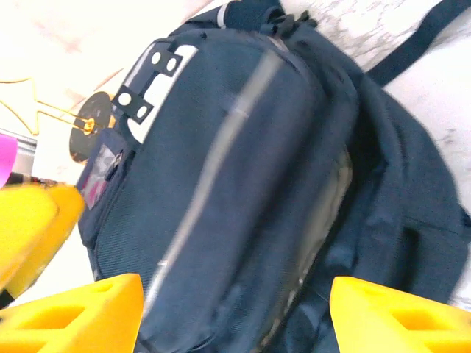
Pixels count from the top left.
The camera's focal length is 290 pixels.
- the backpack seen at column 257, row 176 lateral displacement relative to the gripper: 1.3 centimetres right
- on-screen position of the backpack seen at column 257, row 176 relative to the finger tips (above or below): above
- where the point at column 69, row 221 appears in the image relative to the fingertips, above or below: above
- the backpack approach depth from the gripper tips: 10.4 centimetres
